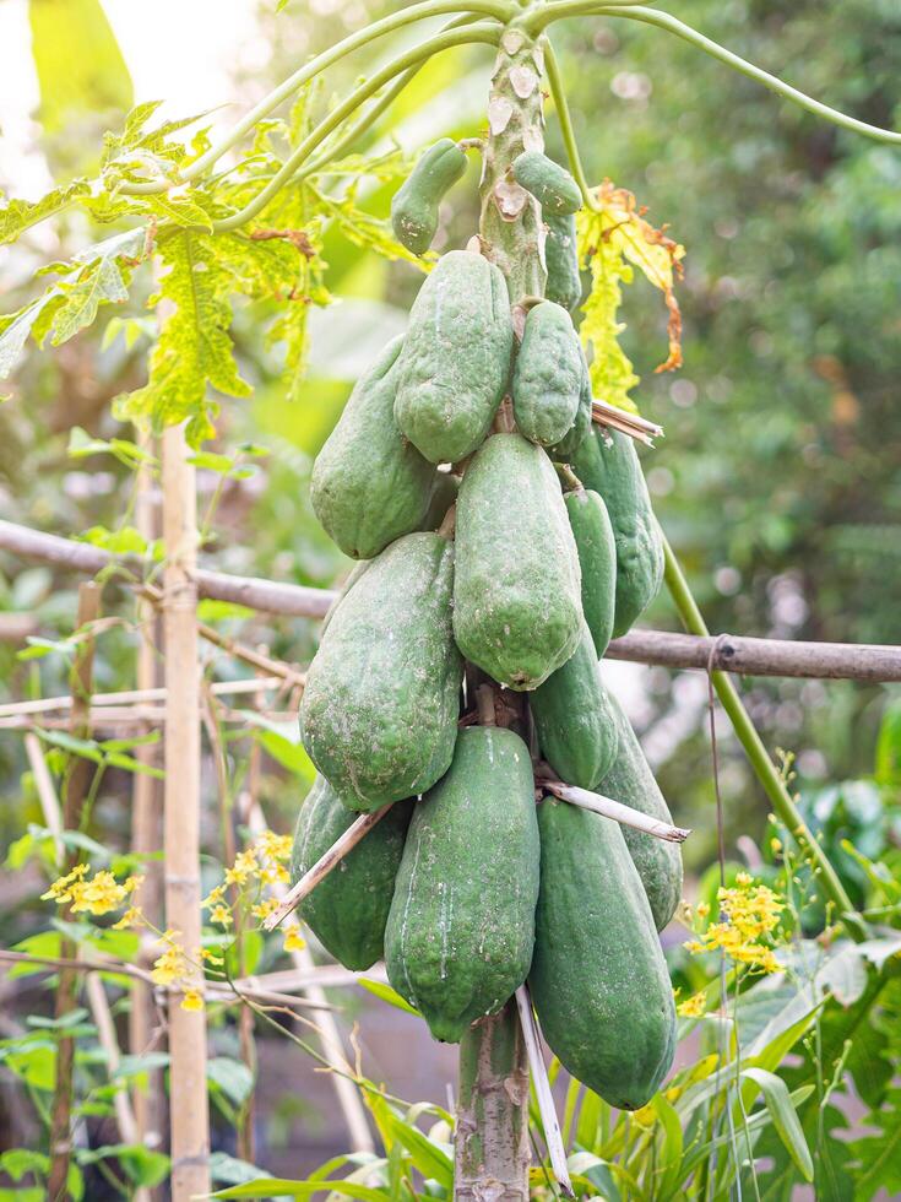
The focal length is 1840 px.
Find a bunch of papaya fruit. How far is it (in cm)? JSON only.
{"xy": [506, 617], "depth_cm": 109.0}
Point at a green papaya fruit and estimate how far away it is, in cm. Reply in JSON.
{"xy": [468, 886], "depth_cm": 109.8}
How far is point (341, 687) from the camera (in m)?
1.113
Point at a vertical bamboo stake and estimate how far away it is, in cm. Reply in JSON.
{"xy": [186, 819], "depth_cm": 155.3}
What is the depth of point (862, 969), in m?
1.540
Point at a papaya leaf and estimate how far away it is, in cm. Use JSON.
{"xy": [611, 270], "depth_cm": 142.7}
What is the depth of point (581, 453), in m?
1.221
